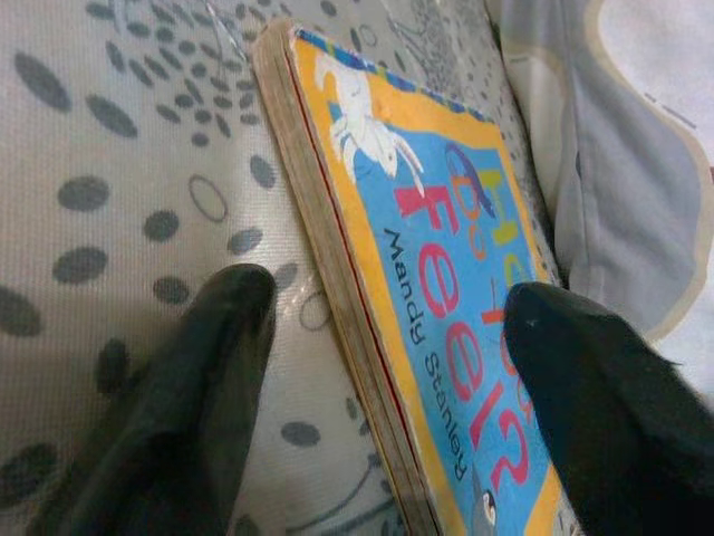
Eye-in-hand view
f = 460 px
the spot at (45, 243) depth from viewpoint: 7 cm
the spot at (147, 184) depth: 9 cm
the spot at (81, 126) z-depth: 8 cm
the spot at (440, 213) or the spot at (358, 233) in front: the spot at (358, 233)
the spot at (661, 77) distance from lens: 28 cm
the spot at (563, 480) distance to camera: 8 cm
